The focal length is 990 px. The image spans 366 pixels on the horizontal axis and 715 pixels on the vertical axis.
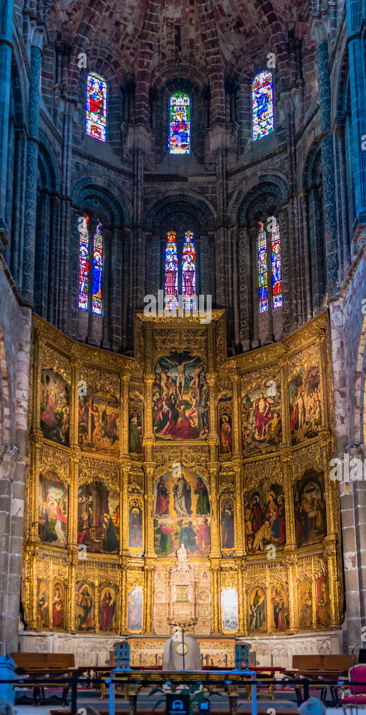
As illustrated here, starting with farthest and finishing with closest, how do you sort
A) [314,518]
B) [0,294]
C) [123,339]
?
[123,339]
[314,518]
[0,294]

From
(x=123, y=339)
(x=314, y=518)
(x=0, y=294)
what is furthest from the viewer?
(x=123, y=339)

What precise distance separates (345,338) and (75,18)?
15.9 meters

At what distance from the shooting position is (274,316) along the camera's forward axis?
3237cm

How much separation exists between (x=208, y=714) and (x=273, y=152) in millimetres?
21332

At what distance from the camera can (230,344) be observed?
3288 centimetres

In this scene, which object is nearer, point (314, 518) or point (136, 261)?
point (314, 518)

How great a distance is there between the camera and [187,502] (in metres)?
31.1

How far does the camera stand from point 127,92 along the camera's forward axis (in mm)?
35853

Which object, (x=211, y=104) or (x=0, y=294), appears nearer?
(x=0, y=294)

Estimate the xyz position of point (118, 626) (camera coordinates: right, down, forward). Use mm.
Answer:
(-1883, 7878, 29087)

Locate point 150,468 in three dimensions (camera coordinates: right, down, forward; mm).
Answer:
(-1030, 3482, 31092)

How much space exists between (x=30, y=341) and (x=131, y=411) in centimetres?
580

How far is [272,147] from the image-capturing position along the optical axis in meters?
33.6

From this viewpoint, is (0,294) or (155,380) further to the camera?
(155,380)

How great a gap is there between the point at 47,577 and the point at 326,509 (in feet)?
25.6

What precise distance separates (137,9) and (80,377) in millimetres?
14188

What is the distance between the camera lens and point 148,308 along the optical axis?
32.9 meters

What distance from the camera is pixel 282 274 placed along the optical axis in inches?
1273

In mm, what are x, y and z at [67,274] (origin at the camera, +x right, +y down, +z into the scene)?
(-3673, -2629, 31385)

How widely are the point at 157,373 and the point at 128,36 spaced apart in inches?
500

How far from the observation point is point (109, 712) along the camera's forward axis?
607 inches

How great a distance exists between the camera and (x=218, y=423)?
31810 millimetres
